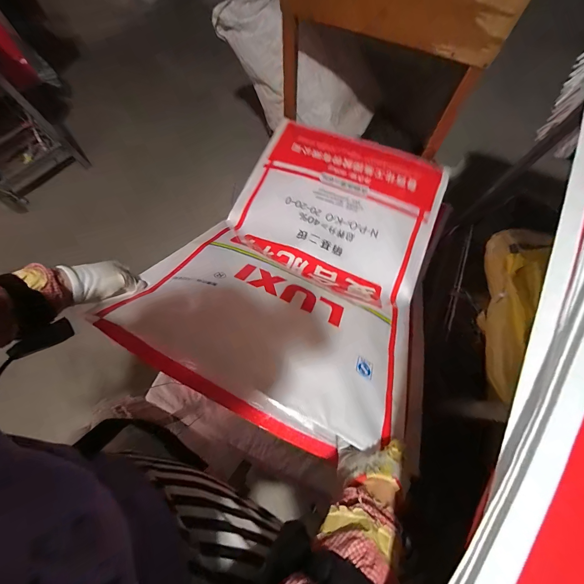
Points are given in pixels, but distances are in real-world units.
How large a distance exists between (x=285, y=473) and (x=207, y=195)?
1442 millimetres

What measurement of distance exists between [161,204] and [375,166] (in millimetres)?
1201

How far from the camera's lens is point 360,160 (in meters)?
0.856

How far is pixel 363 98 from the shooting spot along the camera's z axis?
106.7cm

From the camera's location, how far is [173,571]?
295mm

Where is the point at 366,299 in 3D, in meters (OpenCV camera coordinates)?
(0.177, 0.019, 0.677)

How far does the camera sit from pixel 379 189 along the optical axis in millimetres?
834

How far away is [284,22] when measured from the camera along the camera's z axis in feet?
2.522

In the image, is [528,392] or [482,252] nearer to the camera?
[528,392]

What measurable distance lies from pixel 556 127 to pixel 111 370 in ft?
4.795

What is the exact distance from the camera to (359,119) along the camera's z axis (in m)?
1.092

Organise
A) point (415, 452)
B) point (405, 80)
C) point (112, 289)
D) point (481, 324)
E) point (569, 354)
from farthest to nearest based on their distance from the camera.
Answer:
point (405, 80)
point (481, 324)
point (415, 452)
point (112, 289)
point (569, 354)

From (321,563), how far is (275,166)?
866mm

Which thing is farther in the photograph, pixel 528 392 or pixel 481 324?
pixel 481 324

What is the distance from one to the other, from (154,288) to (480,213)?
87.4 centimetres

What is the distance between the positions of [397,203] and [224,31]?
735 mm

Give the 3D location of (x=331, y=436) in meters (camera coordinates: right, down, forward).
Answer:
(0.062, 0.230, 0.453)

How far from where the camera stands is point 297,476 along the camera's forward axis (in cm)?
71.2

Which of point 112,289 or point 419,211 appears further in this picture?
point 419,211

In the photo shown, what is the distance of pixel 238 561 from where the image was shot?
31.1cm

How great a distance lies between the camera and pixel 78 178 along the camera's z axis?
1319 millimetres

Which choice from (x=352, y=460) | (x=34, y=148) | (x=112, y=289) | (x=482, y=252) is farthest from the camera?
(x=34, y=148)

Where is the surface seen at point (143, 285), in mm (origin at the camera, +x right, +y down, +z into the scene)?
(-272, -11, 524)
